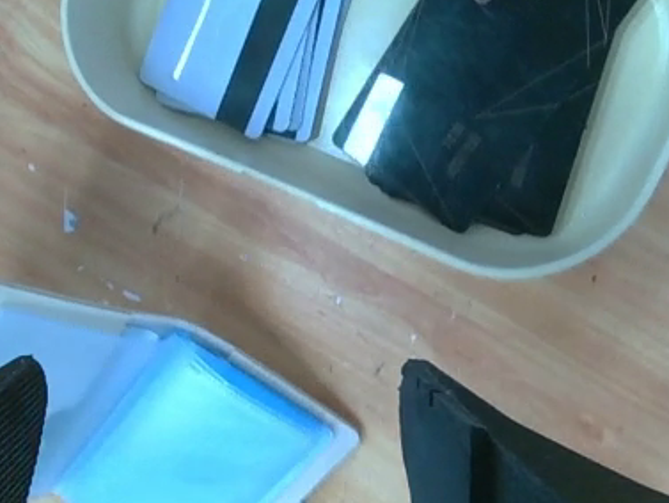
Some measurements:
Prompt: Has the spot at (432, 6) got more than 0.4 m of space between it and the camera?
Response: No

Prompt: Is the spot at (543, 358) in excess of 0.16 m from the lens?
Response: Yes

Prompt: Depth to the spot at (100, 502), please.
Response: 0.270 m

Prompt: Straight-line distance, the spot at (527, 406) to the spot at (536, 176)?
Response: 0.077 m

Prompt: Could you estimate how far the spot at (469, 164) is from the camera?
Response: 0.245 m

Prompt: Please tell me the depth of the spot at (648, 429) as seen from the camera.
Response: 0.250 m

